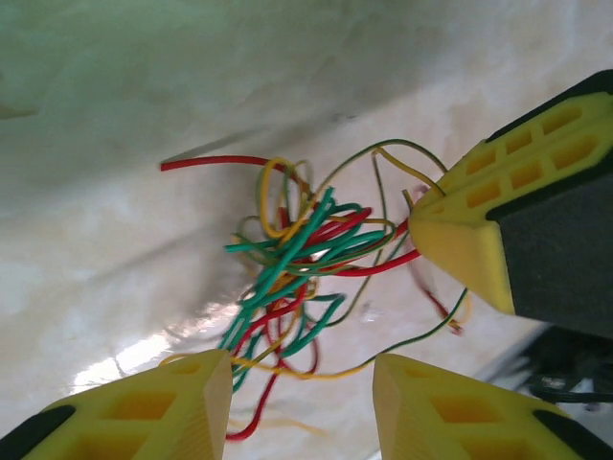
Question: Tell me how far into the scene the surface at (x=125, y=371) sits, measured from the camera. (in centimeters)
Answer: 18

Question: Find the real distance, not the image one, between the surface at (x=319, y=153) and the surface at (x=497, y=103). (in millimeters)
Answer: 131

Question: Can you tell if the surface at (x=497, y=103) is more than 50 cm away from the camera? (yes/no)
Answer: No

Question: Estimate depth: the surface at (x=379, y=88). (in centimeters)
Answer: 20

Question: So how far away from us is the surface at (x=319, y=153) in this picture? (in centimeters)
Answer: 20

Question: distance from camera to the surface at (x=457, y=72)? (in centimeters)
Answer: 22

